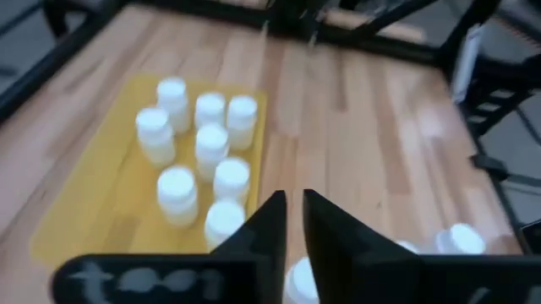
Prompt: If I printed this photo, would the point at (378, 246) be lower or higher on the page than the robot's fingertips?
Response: lower

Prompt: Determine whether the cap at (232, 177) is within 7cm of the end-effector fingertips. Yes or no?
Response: no

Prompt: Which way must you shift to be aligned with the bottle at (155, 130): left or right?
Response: left

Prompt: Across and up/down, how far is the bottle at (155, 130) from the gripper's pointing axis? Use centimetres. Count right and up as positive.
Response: -14.3, -2.4

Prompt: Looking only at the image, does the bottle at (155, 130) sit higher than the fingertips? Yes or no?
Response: yes

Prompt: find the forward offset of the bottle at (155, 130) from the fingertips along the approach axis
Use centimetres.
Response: 20.1

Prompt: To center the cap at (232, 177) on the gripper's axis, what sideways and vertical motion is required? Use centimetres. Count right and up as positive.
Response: -5.3, -6.3

